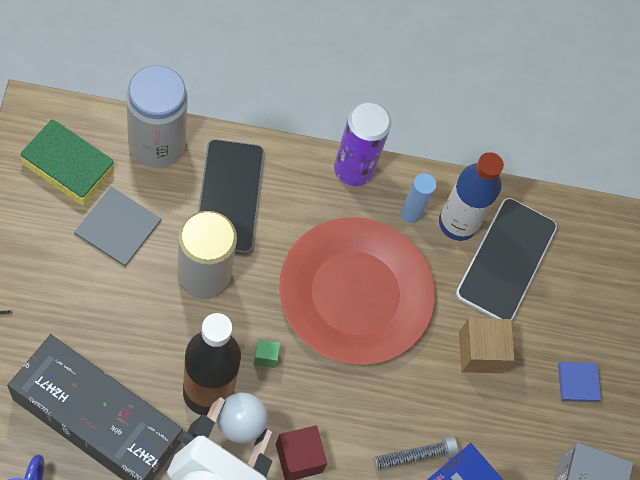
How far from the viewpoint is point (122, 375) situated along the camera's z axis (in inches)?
56.19

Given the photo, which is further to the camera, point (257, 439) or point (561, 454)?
point (561, 454)

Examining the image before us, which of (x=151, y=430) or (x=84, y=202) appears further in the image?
(x=84, y=202)

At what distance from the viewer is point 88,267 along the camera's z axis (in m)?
1.475

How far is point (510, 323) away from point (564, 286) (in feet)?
0.413

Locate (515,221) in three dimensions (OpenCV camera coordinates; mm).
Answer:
(252, -24, 1562)

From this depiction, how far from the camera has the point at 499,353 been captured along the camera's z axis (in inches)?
56.71

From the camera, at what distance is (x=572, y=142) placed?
272.0 centimetres

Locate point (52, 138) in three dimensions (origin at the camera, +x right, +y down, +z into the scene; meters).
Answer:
(-0.332, -0.126, 1.505)

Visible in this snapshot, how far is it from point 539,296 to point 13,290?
649 mm

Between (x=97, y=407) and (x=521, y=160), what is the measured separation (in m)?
1.551

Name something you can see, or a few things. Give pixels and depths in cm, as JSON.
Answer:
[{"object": "block", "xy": [266, 353], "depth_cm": 142.8}, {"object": "plate", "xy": [356, 290], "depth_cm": 150.2}]

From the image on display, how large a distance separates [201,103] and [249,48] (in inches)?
7.05

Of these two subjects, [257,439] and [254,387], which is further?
[254,387]

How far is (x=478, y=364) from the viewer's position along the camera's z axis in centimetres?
145.2

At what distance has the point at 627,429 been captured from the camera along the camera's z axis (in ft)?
4.849

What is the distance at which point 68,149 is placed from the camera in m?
1.502

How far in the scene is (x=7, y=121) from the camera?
1539 millimetres
